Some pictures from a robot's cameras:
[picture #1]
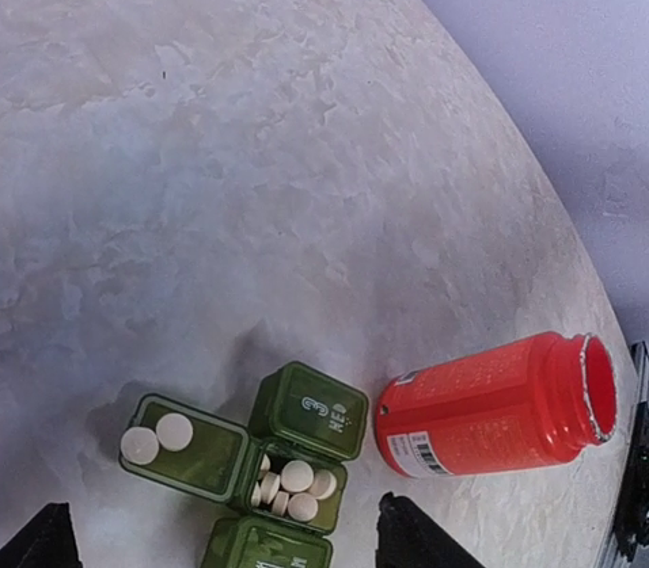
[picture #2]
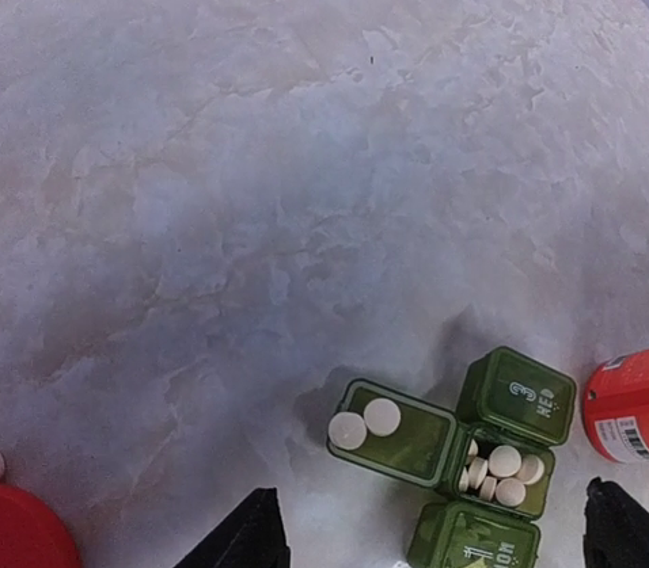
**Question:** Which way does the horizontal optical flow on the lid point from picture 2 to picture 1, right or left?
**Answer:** left

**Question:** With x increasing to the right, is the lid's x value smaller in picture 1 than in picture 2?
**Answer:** yes

